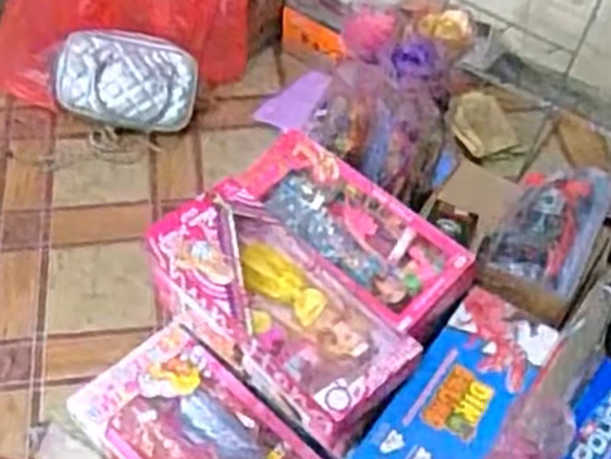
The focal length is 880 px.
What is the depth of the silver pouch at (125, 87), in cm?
145.9
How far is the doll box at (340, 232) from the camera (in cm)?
113.4
